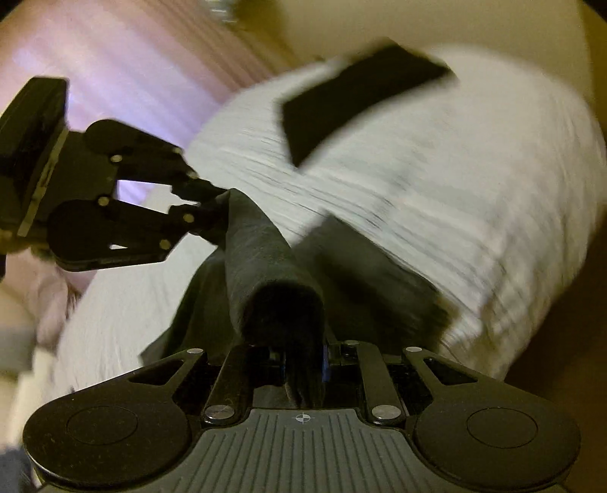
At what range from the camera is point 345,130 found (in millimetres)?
410

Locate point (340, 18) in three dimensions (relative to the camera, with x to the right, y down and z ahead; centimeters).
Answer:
(23.7, -136.3, 117.2)

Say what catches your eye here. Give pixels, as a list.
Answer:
- dark grey denim trousers (266,266)

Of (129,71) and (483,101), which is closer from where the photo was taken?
(483,101)

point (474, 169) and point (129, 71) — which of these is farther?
point (129, 71)

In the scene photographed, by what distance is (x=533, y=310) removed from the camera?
0.629 feet

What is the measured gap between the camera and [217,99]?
167.1 cm

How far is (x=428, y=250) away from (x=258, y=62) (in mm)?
2055

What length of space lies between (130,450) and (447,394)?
7.3 centimetres

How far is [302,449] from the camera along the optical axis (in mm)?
46

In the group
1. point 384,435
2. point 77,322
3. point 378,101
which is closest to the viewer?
point 384,435

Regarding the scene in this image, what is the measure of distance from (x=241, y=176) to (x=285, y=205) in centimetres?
22.9

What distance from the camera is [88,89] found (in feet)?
3.71

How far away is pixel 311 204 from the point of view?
0.39 metres

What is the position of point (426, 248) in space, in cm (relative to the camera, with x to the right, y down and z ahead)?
(11.6, -0.7, 24.1)

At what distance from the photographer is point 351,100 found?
43.5 centimetres

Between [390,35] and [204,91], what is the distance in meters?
1.23

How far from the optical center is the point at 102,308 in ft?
2.81
